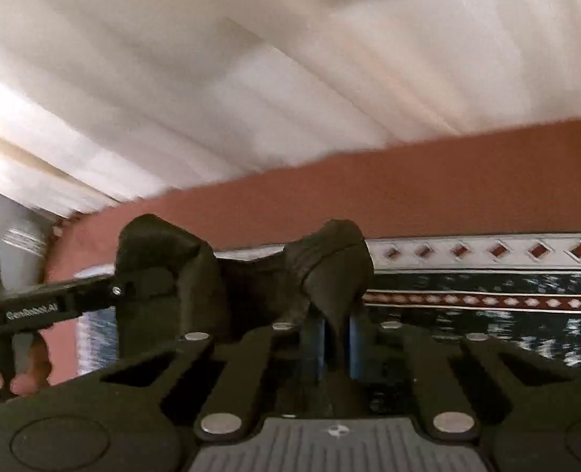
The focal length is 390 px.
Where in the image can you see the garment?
[332, 267]

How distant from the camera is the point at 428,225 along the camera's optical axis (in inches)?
9.87

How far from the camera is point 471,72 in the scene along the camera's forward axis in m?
0.263

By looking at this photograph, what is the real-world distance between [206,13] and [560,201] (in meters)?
0.298

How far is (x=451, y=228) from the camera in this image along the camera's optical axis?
237 mm

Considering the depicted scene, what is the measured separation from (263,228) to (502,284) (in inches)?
9.33

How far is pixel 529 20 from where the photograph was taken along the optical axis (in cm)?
20.1

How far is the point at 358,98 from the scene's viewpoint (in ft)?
1.095

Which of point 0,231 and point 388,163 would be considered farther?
point 0,231

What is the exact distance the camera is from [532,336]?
0.171 m

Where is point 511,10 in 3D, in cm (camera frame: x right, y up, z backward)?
(14.2, 14.9, -20.2)

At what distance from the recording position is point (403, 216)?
0.885ft

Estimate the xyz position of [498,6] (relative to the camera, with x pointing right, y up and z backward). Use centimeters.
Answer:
(13.3, 15.2, -20.4)

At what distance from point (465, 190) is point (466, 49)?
0.107 meters

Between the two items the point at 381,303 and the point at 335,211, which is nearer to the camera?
the point at 381,303

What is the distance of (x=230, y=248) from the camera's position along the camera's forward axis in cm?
40.6

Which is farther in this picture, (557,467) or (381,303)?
(381,303)
